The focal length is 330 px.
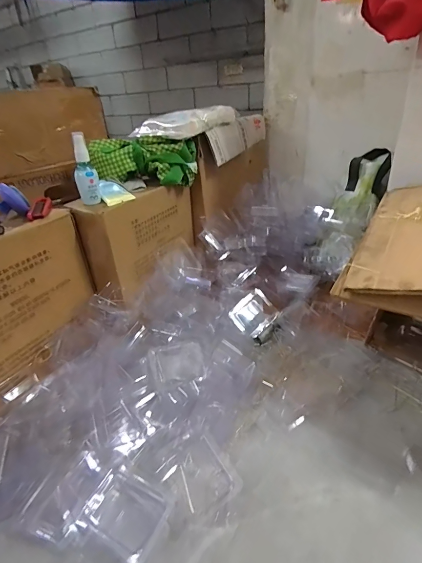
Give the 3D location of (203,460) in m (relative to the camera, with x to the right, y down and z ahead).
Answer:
(-0.010, 0.243, 0.447)

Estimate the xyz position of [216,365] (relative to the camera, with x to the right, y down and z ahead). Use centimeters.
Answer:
(0.9, 14.2, 55.7)

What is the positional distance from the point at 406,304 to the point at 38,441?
54.2cm

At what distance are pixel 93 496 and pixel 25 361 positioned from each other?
0.266m

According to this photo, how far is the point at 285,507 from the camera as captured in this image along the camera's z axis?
39.8cm

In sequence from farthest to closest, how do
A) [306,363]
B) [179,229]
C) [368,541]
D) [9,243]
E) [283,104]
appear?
[283,104]
[179,229]
[306,363]
[9,243]
[368,541]

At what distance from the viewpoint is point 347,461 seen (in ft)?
1.460

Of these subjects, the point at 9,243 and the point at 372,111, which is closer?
the point at 9,243

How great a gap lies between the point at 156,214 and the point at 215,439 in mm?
452

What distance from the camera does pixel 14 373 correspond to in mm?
546

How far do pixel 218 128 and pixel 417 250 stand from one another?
1.643 ft

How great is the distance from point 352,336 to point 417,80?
0.518 meters

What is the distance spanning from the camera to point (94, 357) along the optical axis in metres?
0.572

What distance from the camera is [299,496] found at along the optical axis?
407 mm

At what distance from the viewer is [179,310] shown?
0.666 m

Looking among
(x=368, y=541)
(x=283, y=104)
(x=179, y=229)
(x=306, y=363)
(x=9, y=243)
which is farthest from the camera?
(x=283, y=104)

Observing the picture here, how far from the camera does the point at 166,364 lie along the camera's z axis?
0.550 m

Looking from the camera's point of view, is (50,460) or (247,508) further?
(50,460)

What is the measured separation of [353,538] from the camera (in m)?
0.369

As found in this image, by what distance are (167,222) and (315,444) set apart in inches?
20.44

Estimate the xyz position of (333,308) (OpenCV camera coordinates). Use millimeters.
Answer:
(275, 60, 737)

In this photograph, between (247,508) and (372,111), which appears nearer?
(247,508)

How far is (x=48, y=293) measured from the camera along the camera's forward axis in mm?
577
